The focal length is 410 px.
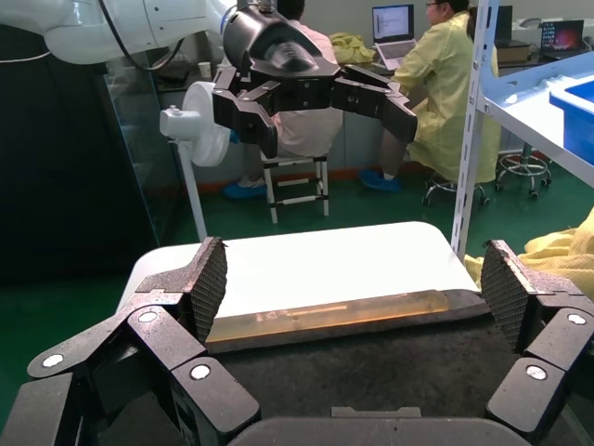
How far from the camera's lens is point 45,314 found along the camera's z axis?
190.0cm

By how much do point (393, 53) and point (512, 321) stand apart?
8.675ft

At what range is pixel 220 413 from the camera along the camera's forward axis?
0.237 ft

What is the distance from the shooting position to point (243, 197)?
261.7cm

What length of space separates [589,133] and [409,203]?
2.150 metres

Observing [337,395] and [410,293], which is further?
[410,293]

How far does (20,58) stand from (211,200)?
1293 millimetres

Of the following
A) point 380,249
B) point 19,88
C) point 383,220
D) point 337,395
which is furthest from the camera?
point 383,220

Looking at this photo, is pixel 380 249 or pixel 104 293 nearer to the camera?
pixel 380 249

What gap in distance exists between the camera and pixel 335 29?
8.176 feet

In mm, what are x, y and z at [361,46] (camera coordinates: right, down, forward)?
(396, -1072, 2447)

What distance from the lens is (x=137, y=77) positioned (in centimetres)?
204.2

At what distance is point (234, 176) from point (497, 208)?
1640 millimetres

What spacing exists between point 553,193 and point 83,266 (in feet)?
8.833

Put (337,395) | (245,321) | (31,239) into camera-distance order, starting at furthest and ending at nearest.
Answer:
(31,239)
(245,321)
(337,395)

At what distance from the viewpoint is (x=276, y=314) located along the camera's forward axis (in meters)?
0.594

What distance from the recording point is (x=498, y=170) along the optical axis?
8.662ft

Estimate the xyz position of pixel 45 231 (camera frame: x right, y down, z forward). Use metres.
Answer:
(-1.099, 0.040, 1.867)

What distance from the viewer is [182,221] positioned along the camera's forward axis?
2.420 m

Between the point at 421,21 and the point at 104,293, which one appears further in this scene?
the point at 421,21

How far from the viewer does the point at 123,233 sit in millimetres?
1906

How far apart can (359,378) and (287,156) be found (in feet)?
5.976

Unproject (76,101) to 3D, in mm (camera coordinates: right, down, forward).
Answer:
(-815, -450, 1579)
